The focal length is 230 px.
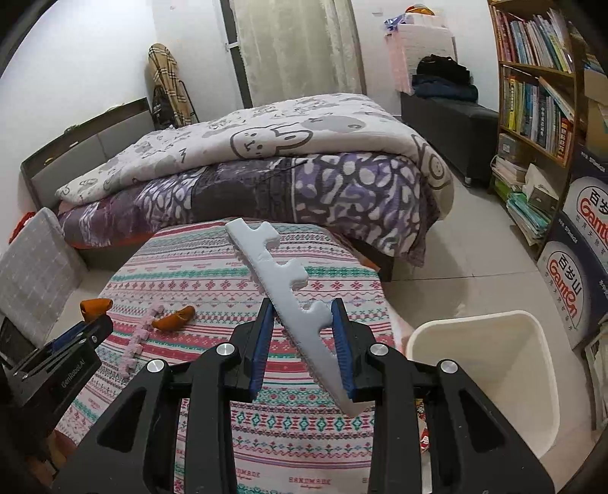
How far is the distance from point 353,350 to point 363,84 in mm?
2466

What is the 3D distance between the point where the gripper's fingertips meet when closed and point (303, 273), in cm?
2.3

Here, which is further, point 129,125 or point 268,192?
point 129,125

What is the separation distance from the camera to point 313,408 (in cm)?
20.2

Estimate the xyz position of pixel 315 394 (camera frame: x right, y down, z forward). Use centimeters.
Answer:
(1.2, 15.3, 21.3)

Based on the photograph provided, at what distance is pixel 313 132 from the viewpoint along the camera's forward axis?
473 mm

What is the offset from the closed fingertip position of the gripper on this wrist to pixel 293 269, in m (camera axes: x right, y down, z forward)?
(-0.007, -0.025, 0.000)

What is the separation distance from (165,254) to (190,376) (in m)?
0.469

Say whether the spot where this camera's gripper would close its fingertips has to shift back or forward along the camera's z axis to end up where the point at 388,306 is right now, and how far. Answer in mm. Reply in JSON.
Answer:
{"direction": "forward", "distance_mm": 168}

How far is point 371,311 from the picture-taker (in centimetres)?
28.8

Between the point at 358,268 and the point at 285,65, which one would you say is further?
the point at 285,65

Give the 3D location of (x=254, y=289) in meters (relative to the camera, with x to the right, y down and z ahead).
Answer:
(-0.074, 0.060, 0.337)

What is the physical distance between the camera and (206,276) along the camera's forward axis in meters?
0.368

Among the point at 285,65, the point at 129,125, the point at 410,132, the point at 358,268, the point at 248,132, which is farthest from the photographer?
the point at 285,65

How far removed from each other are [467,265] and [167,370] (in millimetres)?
795

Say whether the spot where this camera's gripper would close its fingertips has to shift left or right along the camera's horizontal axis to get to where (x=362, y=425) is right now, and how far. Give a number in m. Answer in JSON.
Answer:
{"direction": "right", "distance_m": 0.057}

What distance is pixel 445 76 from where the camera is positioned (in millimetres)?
1087

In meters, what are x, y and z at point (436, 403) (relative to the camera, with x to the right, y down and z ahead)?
(0.043, 0.050, 0.055)

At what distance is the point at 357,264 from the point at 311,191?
7.31 inches

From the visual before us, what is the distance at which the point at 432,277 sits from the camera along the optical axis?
617 mm

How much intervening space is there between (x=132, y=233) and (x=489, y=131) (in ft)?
4.803

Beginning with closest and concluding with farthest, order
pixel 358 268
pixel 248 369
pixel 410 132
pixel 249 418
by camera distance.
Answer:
pixel 248 369 < pixel 249 418 < pixel 358 268 < pixel 410 132

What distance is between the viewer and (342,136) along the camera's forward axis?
45.0cm

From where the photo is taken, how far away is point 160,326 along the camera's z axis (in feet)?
0.960

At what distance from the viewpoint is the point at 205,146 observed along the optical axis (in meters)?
0.559

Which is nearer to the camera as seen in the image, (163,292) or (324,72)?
(163,292)

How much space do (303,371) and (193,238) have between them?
1.233ft
